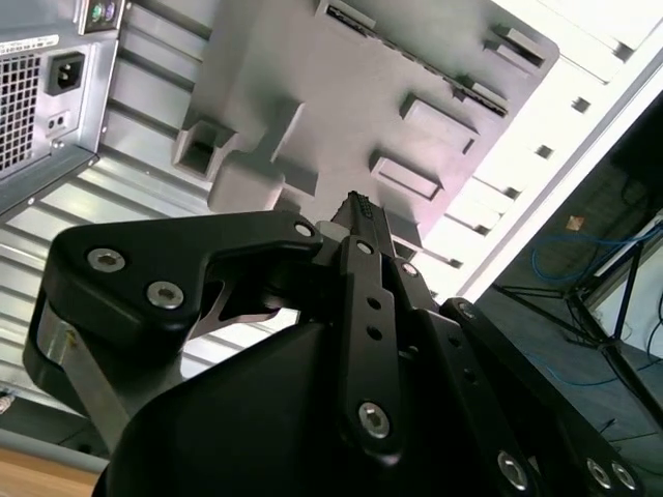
The range from the camera to pixel (x=371, y=204) is seventeen centimetres.
The depth at pixel (x=618, y=221) is one hundred twenty centimetres.
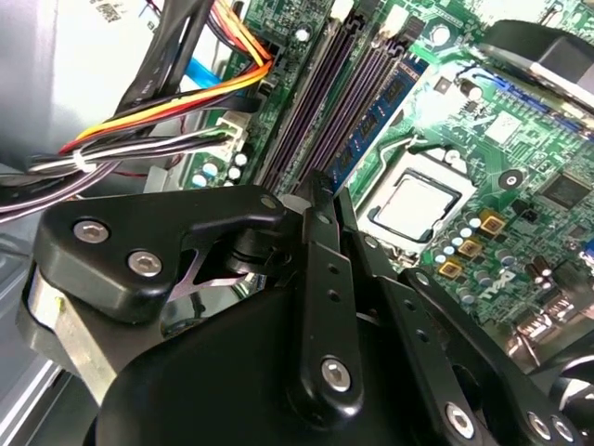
The range from the camera to pixel (x=83, y=264) is seven centimetres.
The depth at pixel (x=510, y=90) is sixteen centimetres.
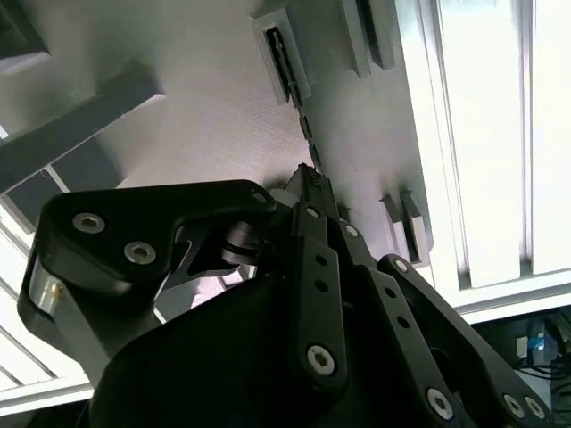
The range from the camera to pixel (x=335, y=83) is seventeen centimetres.
The depth at pixel (x=352, y=22) is thirteen centimetres.
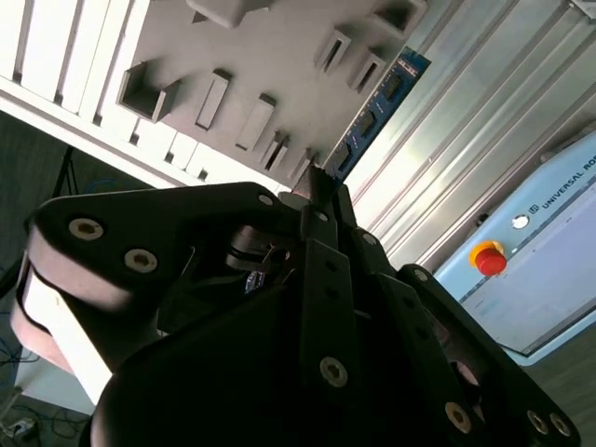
The range from the camera to pixel (x=399, y=68) is fifteen centimetres.
The depth at pixel (x=513, y=153) is thirty-eight centimetres.
